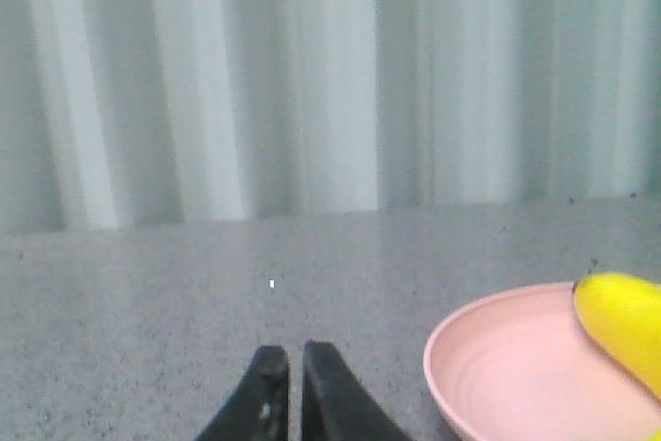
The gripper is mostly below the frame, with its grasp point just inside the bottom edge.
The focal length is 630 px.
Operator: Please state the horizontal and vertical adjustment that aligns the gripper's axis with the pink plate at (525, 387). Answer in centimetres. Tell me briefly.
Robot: Move 12.0 centimetres right and 11.1 centimetres down.
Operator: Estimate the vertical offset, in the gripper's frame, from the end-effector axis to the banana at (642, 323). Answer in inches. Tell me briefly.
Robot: Move the gripper 2.7 inches down.
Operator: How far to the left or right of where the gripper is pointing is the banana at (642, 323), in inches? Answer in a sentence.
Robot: Measured sideways from the fingers, the position of the banana at (642, 323) is 6.5 inches right.
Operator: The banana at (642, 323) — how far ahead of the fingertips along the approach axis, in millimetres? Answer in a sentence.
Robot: The banana at (642, 323) lies ahead of the gripper tips, along the gripper axis, by 166 millimetres.
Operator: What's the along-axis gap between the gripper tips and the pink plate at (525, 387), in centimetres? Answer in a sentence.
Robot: For the fingertips to be even with the pink plate at (525, 387), the arm must advance 17.6 centimetres.
